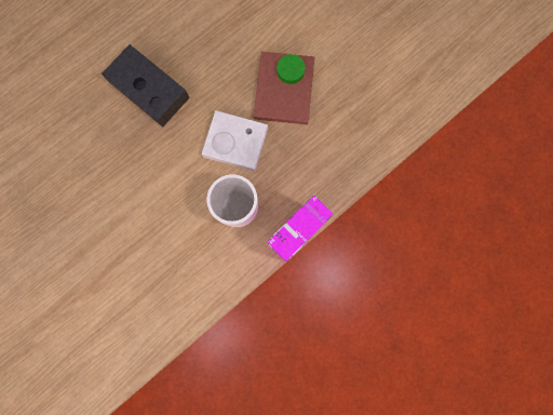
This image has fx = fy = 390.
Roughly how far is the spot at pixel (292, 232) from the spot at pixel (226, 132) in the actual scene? About 7.2 in.
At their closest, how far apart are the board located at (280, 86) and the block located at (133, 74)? About 3.6 in.
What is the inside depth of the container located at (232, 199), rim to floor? About 3.1 in.
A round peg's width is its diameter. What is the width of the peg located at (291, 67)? About 1.5 in.
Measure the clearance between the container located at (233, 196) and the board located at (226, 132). About 1.1 in.
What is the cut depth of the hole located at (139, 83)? About 0.4 in.
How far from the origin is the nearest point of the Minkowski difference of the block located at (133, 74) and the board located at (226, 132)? About 1.8 in.
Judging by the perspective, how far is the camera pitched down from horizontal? About 82°.
